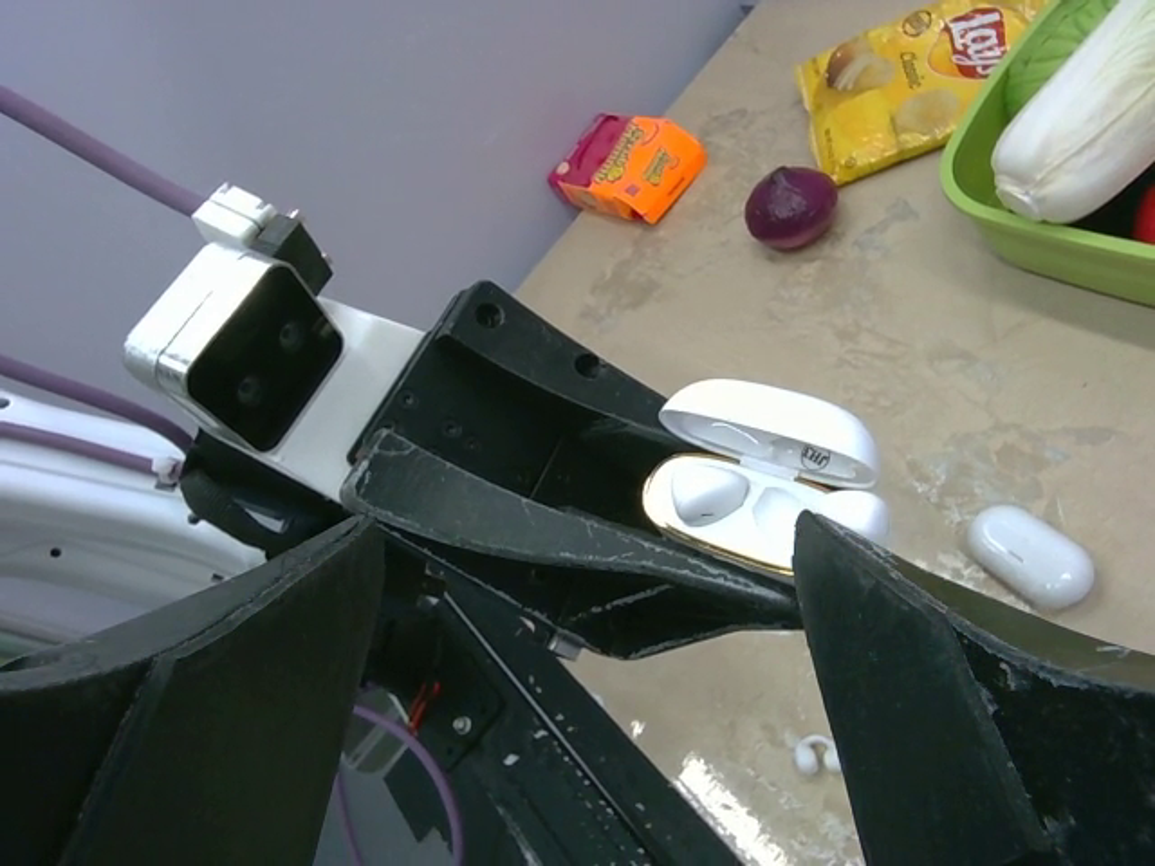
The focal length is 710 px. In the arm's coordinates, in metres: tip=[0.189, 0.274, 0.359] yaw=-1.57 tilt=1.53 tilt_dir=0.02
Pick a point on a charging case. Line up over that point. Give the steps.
Charging case: at (787, 450)
Going straight down, the gripper lands at: (655, 586)
Gap right in the picture ≈ 0.040 m
Gap up in the picture ≈ 0.018 m
Picture right, in the arm's axes = (cos(yaw), sin(yaw)) = (cos(-1.57), sin(-1.57)) = (0.001, -1.000)
Picture up, in the arm's axes = (-sin(yaw), cos(yaw)) = (1.000, 0.001)
Move = gap right * picture right + gap up * picture up = 0.040 * (0.001, -1.000) + 0.018 * (1.000, 0.001) = (0.018, -0.040) m
Target = tip + move = (0.189, 0.274) + (0.018, -0.040) = (0.207, 0.234) m
Distance to move = sqrt(0.018^2 + (-0.040)^2) = 0.044 m
Lined up before the move (within 0.02 m)? 0.044 >= 0.02, so no
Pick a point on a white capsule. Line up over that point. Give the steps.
White capsule: at (1020, 549)
Going straight down, the gripper lands at: (655, 586)
Gap right in the picture ≈ 0.092 m
Gap up in the picture ≈ 0.113 m
Picture right, in the arm's axes = (cos(yaw), sin(yaw)) = (cos(-1.57), sin(-1.57)) = (0.001, -1.000)
Picture up, in the arm's axes = (-sin(yaw), cos(yaw)) = (1.000, 0.001)
Move = gap right * picture right + gap up * picture up = 0.092 * (0.001, -1.000) + 0.113 * (1.000, 0.001) = (0.113, -0.092) m
Target = tip + move = (0.189, 0.274) + (0.113, -0.092) = (0.302, 0.182) m
Distance to move = sqrt(0.113^2 + (-0.092)^2) = 0.146 m
Lined up before the move (within 0.02 m)? 0.146 >= 0.02, so no
